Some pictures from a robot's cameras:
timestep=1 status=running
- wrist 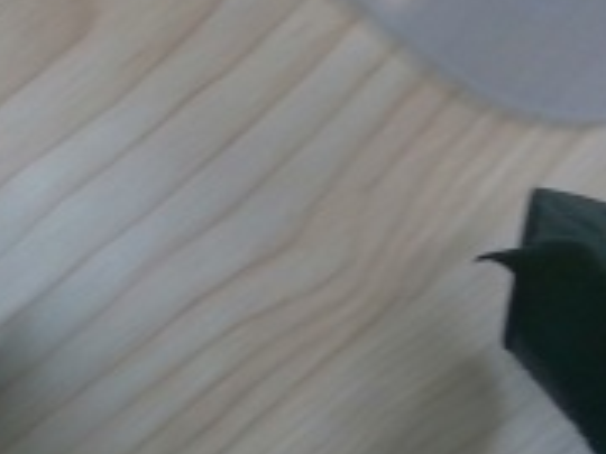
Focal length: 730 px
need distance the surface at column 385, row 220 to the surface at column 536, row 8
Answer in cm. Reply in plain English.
Roughly 5 cm in a straight line.
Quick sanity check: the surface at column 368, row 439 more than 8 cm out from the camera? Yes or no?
Yes.
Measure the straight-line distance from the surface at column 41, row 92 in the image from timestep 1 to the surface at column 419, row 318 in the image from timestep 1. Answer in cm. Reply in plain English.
It's about 7 cm.
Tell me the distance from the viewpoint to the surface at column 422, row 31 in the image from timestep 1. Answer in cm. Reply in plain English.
About 14 cm.
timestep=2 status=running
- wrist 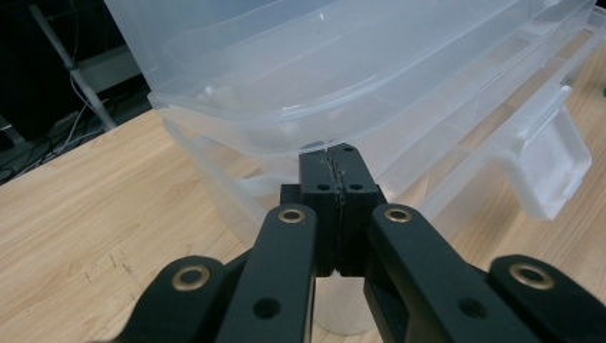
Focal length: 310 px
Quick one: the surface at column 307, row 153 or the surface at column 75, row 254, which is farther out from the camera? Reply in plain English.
The surface at column 75, row 254, I'd say.
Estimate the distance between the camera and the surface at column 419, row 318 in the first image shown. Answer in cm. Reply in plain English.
The depth is 11 cm.
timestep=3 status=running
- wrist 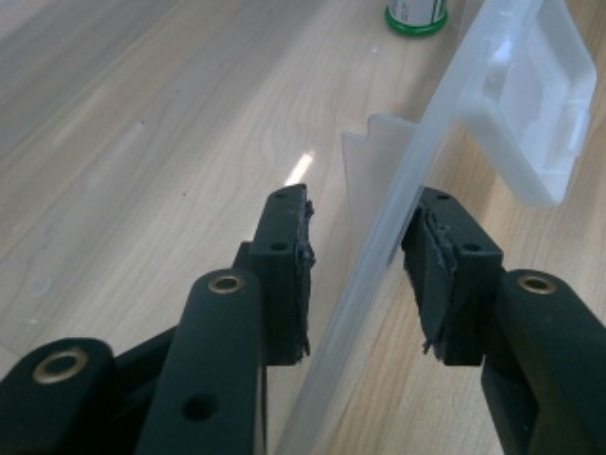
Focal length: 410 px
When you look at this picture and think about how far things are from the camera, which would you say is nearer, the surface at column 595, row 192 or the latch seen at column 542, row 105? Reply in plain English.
The nearer one is the latch seen at column 542, row 105.
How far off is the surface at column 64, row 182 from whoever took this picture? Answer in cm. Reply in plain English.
Depth: 23 cm.
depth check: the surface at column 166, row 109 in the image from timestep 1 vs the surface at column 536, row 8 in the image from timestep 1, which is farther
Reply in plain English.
The surface at column 536, row 8 in the image from timestep 1 lies farther out.
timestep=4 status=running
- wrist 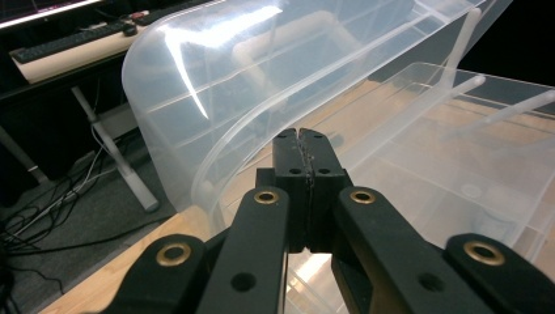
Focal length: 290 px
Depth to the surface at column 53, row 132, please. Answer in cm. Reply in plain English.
162 cm, roughly.
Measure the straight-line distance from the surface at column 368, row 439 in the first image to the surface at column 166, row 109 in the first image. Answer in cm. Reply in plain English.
Roughly 6 cm in a straight line.
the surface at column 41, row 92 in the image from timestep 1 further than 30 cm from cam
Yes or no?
No.
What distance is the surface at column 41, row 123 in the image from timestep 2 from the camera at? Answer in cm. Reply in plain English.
The depth is 164 cm.
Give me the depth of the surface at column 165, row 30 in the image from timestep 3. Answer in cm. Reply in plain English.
Somewhere near 29 cm.
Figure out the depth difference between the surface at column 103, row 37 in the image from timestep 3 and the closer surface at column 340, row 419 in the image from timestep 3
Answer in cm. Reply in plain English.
The surface at column 103, row 37 in the image from timestep 3 is farther by 14 cm.
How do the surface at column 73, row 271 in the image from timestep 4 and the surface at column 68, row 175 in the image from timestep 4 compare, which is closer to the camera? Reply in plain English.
The surface at column 73, row 271 in the image from timestep 4 is closer.
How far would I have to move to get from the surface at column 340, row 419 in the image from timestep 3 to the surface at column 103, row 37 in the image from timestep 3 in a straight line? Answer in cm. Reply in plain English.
Close to 29 cm.
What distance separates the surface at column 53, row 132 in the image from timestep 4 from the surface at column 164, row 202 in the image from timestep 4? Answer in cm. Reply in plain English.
roughly 84 cm
